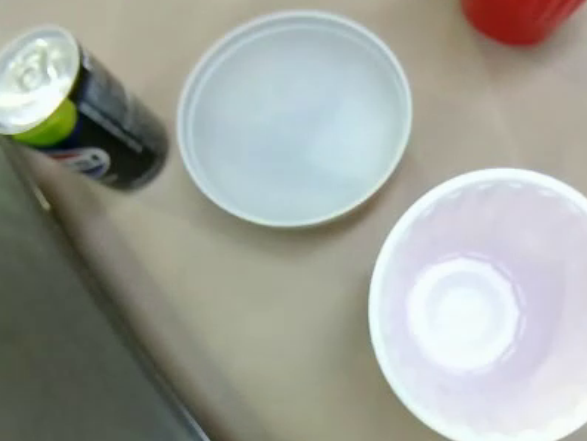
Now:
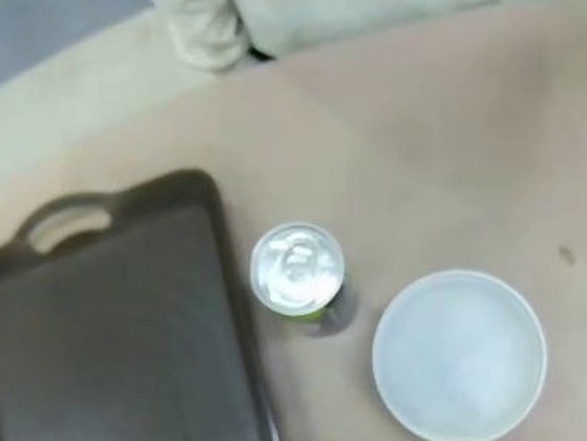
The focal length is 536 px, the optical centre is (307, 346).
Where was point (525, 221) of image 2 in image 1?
out of view
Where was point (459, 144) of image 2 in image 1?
out of view
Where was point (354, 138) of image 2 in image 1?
out of view
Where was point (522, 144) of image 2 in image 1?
out of view
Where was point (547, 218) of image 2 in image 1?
out of view
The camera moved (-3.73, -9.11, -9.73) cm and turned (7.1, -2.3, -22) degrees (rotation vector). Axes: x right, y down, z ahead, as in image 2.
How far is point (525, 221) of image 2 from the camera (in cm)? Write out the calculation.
Match in image 1: out of view, so can't triangulate
Depth ≈ 40.1 cm
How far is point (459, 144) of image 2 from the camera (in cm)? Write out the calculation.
Match in image 1: out of view, so can't triangulate
Depth ≈ 40.6 cm
